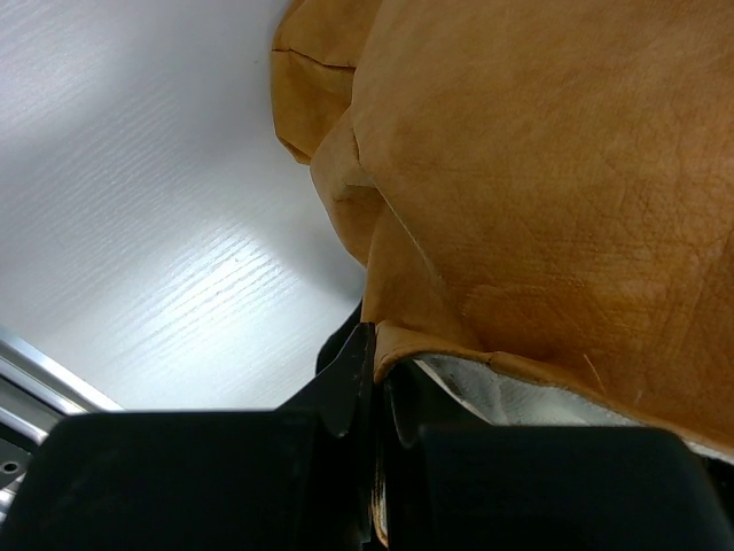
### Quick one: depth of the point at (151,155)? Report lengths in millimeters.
234 mm

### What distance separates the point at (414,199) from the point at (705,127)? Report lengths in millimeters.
64 mm

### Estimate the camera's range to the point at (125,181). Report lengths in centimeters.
24 cm

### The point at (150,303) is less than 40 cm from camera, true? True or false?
true

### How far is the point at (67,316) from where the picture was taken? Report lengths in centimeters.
26 cm

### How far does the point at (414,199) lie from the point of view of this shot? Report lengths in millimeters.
121 mm

